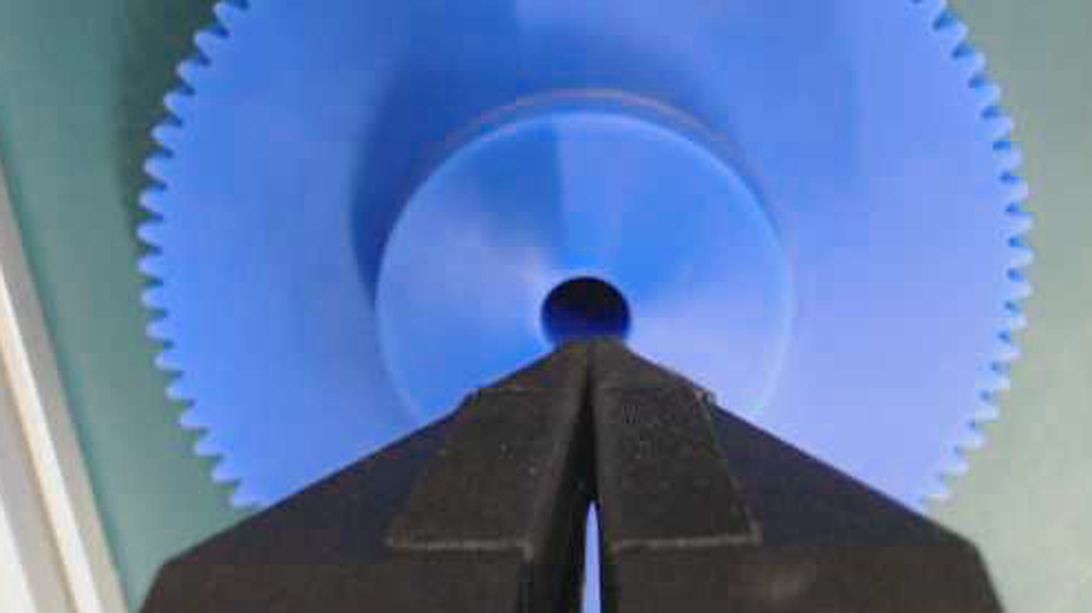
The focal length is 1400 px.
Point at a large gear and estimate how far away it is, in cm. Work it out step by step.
Location: (537, 62)
Edge pixels: (148, 164), (1013, 164)
Apparent size = 1013 - 148 = 865 px
Physical size ≈ 12.5 cm
Distance from the camera = focal length × physical size / apparent size = 1400 × 12.5 / 865 = 20.2 cm
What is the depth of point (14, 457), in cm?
21.3
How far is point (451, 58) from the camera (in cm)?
19.6
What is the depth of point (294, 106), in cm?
19.9
